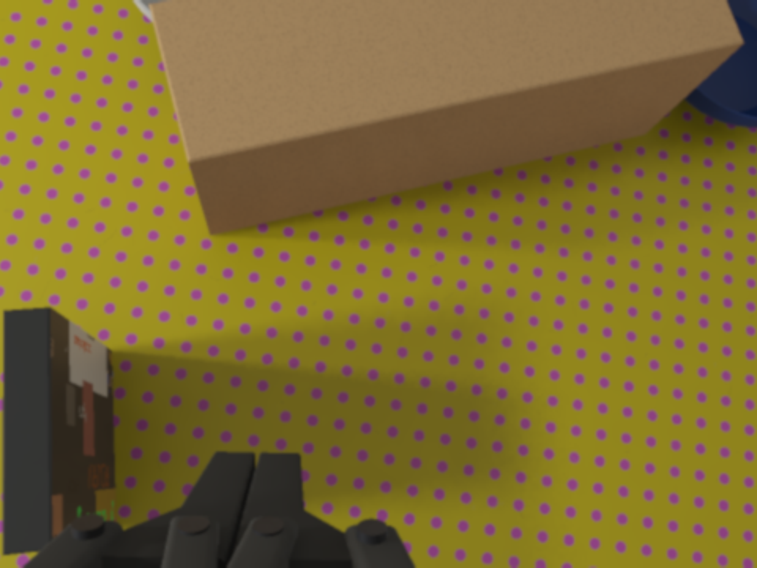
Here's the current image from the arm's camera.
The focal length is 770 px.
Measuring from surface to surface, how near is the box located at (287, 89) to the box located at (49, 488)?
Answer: Roughly 64 millimeters.
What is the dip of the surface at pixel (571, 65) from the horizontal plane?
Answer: Roughly 0 deg.
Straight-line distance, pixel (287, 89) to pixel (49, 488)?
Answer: Roughly 150 millimeters.
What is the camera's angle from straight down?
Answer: Roughly 15 deg.
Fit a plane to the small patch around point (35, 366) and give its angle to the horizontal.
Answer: Roughly 0 deg.
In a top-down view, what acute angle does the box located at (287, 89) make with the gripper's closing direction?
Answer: Roughly 17 deg.
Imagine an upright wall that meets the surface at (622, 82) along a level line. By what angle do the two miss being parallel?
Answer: Roughly 0 deg.
